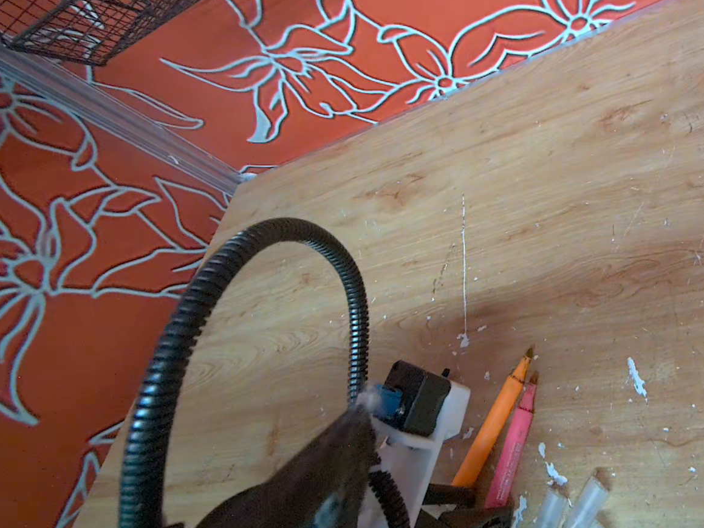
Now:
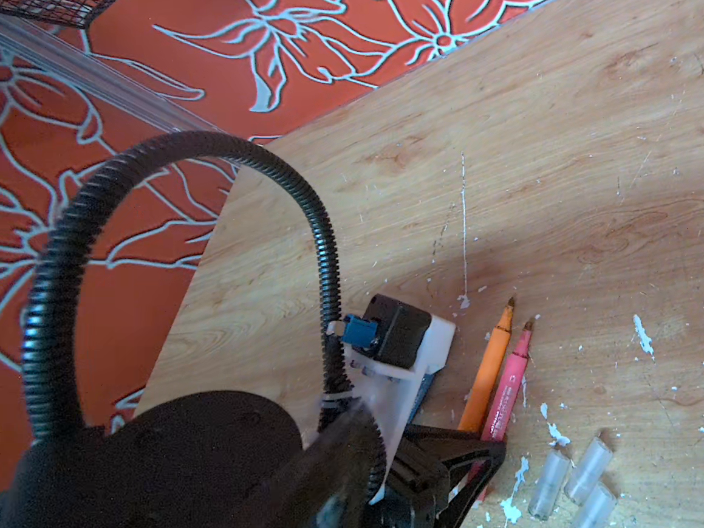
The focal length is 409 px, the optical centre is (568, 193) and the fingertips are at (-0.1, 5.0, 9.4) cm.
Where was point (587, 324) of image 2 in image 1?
[583, 366]
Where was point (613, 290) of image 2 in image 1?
[608, 333]
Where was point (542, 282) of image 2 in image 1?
[540, 324]
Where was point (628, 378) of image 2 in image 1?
[623, 419]
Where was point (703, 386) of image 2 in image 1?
[693, 427]
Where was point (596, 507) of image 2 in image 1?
out of view
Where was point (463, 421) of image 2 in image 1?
[463, 469]
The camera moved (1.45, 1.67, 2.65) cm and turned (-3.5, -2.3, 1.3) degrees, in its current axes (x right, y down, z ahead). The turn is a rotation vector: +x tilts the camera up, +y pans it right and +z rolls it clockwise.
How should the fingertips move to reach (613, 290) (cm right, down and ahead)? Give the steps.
Match in image 1: (608, 333)
Lens distortion: small, but non-square pixels can throw off triangulation
Depth ≈ 32.2 cm
Right of the camera ≈ 3.6 cm
Down from the camera ≈ 7.2 cm
From the fingertips = (right, down, depth) − fingertips = (3.6, 7.2, 32.2) − (-0.1, 5.0, 9.4) = (3.7, 2.2, 22.8) cm
Between the fingers? no
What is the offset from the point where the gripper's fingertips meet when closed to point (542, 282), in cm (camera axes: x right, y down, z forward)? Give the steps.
Match in image 1: (540, 324)
Lens distortion: small
Corrected for the turn = (540, 324) rotated by (3.5, 2.3, -1.3) degrees = (559, 297)
Parallax in x = 559 − 542 = 17 px
Pixels from centre = 559 − 568 = -9 px
Depth = (focal length × move right − pixels from centre × move ahead) ÷ parallax = (409 × 1.45 − (-9) × 2.65) ÷ 17 = (593.05 − (-23.85)) ÷ 17 = 616.9 ÷ 17 = 36.3 cm
Right of the camera ≈ -2.3 cm
Down from the camera ≈ 7.5 cm
From the fingertips = (right, down, depth) − fingertips = (-2.3, 7.5, 36.3) − (-0.1, 5.0, 9.4) = (-2.2, 2.5, 26.9) cm
Between the fingers? no
